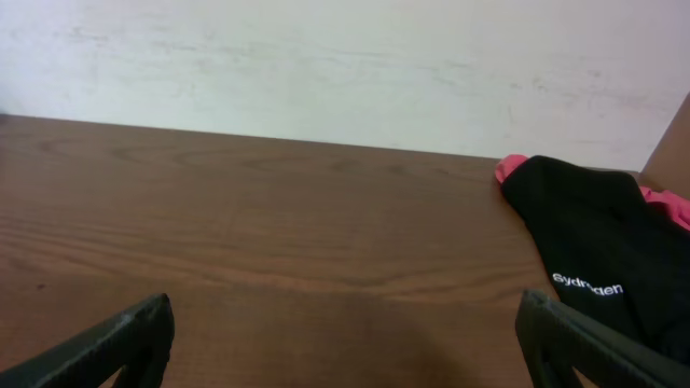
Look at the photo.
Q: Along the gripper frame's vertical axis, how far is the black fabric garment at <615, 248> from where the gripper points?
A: Down 13.8 cm.
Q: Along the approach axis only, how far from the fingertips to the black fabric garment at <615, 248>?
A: 24.4 cm.
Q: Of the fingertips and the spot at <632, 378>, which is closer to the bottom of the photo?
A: The spot at <632, 378>.
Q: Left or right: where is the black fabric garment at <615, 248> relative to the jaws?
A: Right.
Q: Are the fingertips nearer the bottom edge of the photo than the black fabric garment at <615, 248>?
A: Yes.
